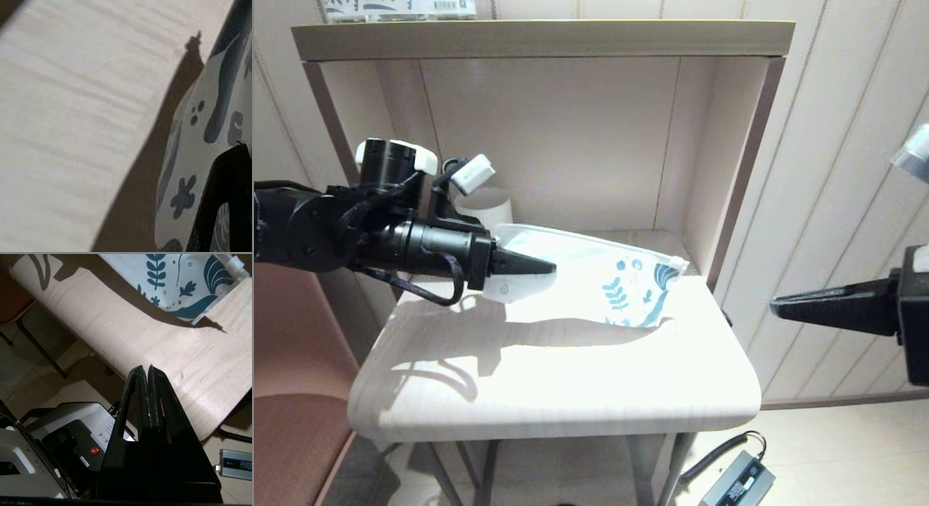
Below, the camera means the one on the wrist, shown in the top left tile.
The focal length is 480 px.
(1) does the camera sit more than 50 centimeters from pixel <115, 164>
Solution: no
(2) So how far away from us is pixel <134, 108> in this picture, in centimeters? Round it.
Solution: 26 centimeters or so.
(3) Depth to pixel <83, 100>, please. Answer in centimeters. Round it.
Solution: Looks like 25 centimeters.
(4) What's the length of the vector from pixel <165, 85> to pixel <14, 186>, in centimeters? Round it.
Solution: About 10 centimeters, straight-line.
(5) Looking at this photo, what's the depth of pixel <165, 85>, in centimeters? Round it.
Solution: Pixel <165, 85> sits about 27 centimeters away.
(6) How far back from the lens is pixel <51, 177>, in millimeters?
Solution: Around 222 millimeters.
